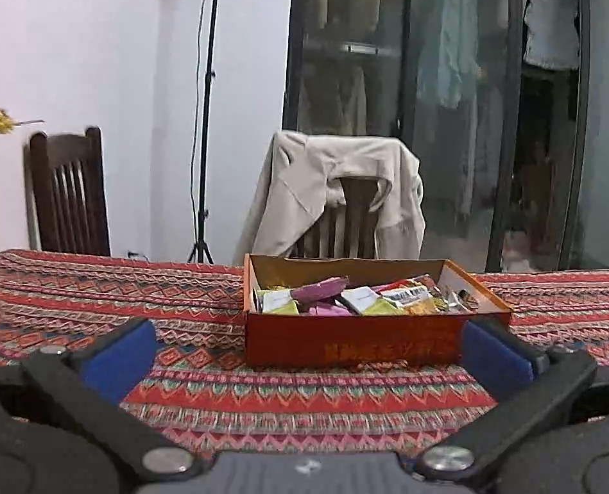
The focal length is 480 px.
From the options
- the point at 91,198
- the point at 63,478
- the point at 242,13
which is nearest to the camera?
the point at 63,478

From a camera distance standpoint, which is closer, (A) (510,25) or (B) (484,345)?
(B) (484,345)

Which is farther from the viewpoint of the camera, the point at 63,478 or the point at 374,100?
the point at 374,100

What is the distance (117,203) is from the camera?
5.164 ft

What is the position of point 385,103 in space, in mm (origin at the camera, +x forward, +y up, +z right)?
(2279, 709, 405)

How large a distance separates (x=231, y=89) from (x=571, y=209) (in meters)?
1.914

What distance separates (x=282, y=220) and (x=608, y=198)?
203.5 centimetres

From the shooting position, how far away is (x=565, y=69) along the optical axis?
264.4 cm

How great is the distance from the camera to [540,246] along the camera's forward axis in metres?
2.921

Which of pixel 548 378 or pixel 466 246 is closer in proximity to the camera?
pixel 548 378

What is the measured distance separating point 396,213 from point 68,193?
96.8 centimetres

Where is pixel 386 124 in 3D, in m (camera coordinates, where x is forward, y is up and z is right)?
(2.302, 0.605, 0.408)

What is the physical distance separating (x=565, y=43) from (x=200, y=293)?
2909 millimetres

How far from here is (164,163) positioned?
2041 millimetres

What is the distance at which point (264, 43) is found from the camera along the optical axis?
6.335ft

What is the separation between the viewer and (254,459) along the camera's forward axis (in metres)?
0.063

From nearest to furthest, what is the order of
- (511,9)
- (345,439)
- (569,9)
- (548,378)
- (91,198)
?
(548,378) → (345,439) → (91,198) → (511,9) → (569,9)

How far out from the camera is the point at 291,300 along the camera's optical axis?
2.010ft

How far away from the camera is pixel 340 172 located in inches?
58.19

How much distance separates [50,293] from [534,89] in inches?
117.51

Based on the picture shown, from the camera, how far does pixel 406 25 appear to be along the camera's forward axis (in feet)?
6.917

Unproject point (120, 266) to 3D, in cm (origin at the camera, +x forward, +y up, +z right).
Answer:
(80.7, -3.8, -32.4)

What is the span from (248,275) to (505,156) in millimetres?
2037
